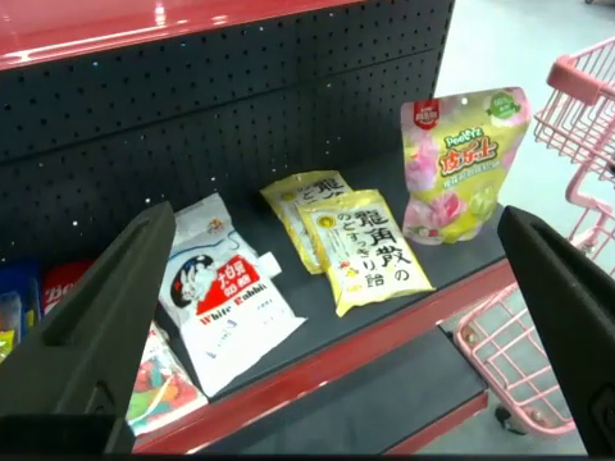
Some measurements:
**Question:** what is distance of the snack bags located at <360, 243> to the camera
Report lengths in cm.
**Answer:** ~56 cm

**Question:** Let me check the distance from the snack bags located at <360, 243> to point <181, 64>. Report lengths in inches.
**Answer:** ~12 in

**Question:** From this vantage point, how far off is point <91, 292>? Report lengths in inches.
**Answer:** ~4 in

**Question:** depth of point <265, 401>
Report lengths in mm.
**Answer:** ~465 mm

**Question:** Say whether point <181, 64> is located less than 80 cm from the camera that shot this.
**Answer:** yes

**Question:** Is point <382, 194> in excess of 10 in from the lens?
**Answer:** yes

